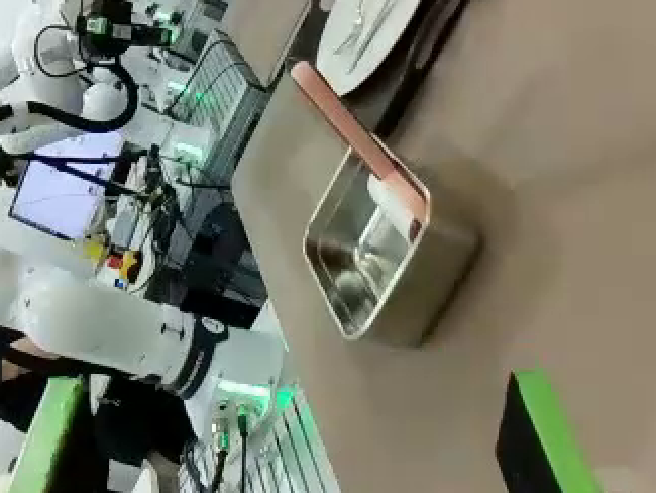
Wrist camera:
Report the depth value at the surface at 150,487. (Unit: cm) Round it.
131
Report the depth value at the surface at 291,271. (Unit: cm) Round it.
82
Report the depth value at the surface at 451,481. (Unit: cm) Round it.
46
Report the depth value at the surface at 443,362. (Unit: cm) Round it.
52
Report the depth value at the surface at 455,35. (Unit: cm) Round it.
67
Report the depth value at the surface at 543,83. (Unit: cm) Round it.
52
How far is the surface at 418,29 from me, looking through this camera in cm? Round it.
70
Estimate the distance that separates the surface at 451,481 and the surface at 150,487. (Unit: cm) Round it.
99
